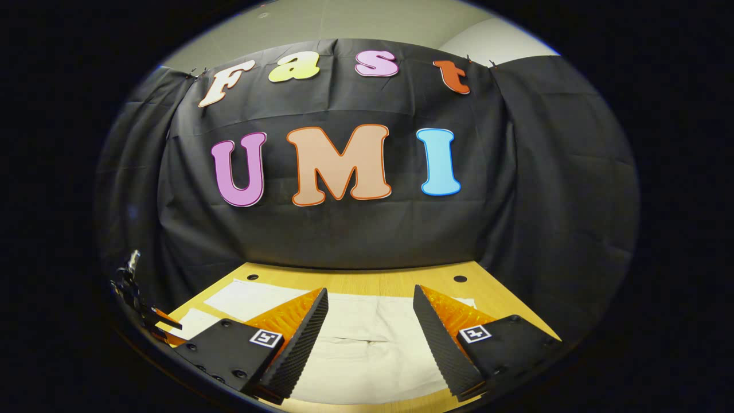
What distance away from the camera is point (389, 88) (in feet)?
1.733

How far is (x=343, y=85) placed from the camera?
1.658ft

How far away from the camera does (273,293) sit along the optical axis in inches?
18.45

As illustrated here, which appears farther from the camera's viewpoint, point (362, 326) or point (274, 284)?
point (274, 284)

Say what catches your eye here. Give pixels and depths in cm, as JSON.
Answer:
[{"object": "trousers", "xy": [367, 344], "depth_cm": 30.8}, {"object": "table", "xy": [395, 281], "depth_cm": 62.2}]

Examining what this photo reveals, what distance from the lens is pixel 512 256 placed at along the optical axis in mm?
675

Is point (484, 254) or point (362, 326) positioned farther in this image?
point (484, 254)

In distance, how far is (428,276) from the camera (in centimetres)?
64.0

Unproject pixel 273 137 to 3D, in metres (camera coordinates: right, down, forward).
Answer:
(-0.300, -0.265, 0.488)

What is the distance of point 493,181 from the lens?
2.048ft

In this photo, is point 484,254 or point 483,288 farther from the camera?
point 484,254

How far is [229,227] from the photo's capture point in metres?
0.534

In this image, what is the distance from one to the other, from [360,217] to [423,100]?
21.64 inches

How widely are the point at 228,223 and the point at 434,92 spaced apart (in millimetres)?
969

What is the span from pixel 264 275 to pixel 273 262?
7.8 cm

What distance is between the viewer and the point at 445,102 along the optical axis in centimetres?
56.3

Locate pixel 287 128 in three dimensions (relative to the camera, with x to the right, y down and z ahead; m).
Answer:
(-0.258, -0.298, 0.492)

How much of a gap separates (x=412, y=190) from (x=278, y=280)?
0.584 meters
